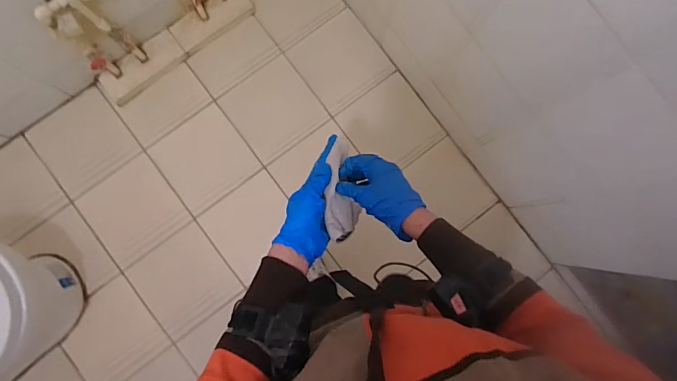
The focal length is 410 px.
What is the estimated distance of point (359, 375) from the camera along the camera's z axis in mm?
352

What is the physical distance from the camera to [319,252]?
1.807 feet

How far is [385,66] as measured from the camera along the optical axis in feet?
5.243

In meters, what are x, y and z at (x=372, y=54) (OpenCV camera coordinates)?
(0.132, -0.532, 1.611)

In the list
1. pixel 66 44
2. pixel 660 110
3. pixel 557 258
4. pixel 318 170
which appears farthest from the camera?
pixel 557 258

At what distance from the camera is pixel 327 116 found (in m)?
1.605

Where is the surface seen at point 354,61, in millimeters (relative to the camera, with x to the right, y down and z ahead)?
(65, -507, 1623)

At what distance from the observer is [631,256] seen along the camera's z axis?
1.194 metres

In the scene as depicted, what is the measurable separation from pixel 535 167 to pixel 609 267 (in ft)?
1.306

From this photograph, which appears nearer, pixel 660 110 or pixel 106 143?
pixel 660 110

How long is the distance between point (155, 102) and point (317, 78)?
63.2 cm

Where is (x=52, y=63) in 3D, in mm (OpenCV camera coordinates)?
(-970, -430, 1396)

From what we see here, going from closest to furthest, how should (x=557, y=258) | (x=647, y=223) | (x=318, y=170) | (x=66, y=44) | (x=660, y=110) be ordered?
(x=318, y=170) < (x=660, y=110) < (x=647, y=223) < (x=66, y=44) < (x=557, y=258)

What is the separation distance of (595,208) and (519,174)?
0.825 feet

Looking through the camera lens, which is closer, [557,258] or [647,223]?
[647,223]

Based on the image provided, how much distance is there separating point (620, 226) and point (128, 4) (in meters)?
1.709

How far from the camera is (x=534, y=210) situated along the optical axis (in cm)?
146.6

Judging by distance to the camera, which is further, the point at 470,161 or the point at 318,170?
the point at 470,161

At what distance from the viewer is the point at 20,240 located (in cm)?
150.1

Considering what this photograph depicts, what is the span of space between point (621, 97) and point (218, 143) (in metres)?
1.277

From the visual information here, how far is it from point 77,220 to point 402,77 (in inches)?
52.95

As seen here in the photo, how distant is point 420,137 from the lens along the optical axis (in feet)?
5.369

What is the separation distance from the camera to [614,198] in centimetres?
111.8
